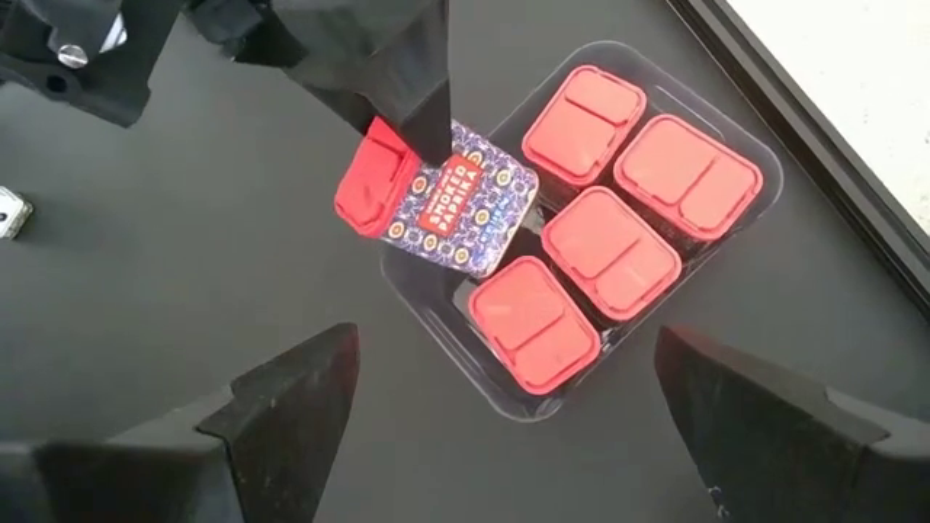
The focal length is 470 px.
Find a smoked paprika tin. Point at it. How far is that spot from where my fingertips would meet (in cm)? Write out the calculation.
Where the fingertips would meet: at (514, 343), depth ~ 10.9 cm
Smoked paprika tin: at (443, 211), depth ~ 21.6 cm
Forward = object depth - fingertip depth = 21.6 - 10.9 = 10.7 cm
Right of the fingertips ~ -2.2 cm
Down from the fingertips ~ -4.2 cm
Straight-line distance = sqrt(forward**2 + right**2 + down**2) = sqrt(10.7**2 + (-2.2)**2 + (-4.2)**2) = 11.7 cm
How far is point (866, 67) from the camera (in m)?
0.31
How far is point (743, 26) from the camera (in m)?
0.32
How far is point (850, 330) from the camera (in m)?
0.28
